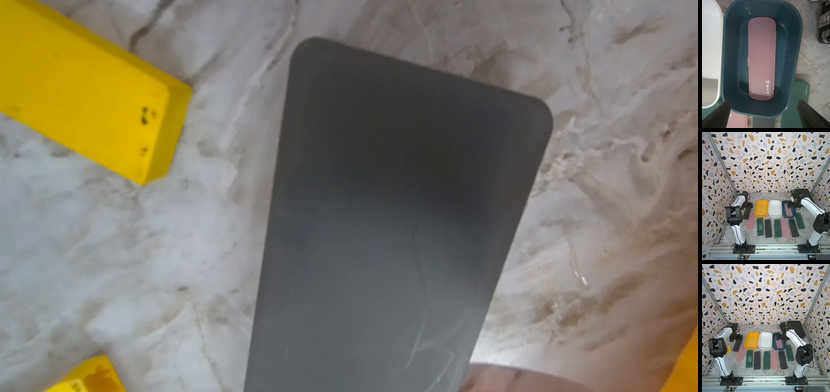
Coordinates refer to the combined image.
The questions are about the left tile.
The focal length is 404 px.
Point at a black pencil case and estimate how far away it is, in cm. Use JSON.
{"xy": [388, 283], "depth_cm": 11.8}
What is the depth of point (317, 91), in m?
0.10
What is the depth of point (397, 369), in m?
0.13
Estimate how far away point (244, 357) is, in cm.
15.8
